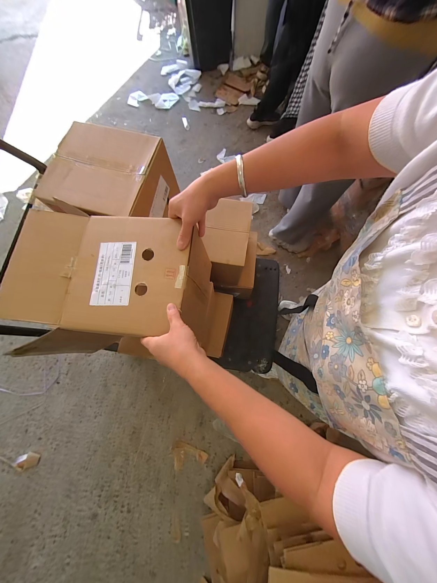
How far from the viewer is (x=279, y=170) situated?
335mm

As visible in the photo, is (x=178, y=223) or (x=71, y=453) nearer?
(x=178, y=223)

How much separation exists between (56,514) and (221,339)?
1192 mm

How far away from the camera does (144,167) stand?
524 mm

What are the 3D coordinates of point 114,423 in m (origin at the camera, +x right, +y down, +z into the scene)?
(-0.544, 0.690, 1.152)

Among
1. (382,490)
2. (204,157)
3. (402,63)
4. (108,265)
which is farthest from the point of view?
(204,157)

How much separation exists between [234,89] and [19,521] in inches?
112.97

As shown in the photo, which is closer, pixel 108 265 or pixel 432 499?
pixel 432 499

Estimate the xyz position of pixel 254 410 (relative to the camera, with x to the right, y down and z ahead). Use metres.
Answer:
(0.044, 0.146, 0.271)

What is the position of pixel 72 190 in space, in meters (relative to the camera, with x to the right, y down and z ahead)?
(-0.349, -0.240, 0.525)

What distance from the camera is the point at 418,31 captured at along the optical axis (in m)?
0.504

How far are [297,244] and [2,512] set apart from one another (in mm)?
2043

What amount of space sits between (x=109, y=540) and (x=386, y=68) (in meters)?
2.039

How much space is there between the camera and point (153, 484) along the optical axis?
109.2 centimetres

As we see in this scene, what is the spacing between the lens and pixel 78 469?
1.103 m

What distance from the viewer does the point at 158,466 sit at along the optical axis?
3.657ft

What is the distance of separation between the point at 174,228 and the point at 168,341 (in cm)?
22.2

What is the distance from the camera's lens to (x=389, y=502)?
171 mm

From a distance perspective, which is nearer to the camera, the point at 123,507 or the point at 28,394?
the point at 123,507

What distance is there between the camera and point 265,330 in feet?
3.720

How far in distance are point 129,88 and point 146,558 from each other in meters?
2.841

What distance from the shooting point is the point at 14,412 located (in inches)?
45.86

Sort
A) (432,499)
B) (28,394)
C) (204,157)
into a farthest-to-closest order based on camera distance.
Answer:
(204,157), (28,394), (432,499)
